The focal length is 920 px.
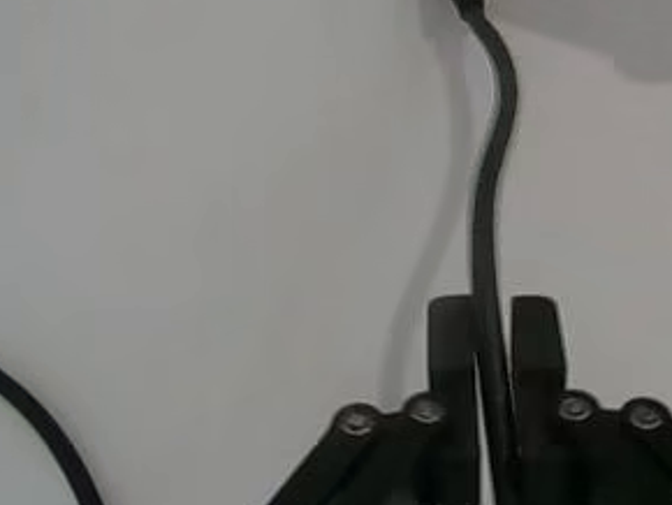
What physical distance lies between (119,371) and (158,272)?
1.08 inches

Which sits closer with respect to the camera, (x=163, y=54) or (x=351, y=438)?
(x=351, y=438)

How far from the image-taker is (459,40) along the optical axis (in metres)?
0.26

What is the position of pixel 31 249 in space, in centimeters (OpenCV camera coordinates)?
(-7.9, -0.1, 25.1)

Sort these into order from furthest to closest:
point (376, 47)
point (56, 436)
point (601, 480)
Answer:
point (376, 47), point (56, 436), point (601, 480)

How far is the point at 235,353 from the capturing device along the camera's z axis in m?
0.22

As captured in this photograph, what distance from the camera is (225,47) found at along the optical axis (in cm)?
27.4

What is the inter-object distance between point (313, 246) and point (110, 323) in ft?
0.18

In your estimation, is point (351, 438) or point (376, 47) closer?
point (351, 438)

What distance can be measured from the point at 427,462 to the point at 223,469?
7.7 centimetres

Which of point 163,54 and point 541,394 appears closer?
point 541,394

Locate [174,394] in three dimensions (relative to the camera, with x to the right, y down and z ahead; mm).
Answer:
(-37, 34, 221)

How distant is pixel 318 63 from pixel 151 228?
66 mm

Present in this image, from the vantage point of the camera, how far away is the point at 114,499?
8.31 inches

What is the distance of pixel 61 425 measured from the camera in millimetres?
223

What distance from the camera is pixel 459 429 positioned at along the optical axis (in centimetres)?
15.0

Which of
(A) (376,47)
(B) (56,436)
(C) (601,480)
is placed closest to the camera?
(C) (601,480)

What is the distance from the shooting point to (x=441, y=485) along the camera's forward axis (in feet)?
0.48

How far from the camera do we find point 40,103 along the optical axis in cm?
27.7

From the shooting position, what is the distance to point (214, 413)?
0.712 feet

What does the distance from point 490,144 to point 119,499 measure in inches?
4.74

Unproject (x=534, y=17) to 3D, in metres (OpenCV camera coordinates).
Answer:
(0.054, -0.064, 0.244)

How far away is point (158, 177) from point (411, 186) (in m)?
0.07
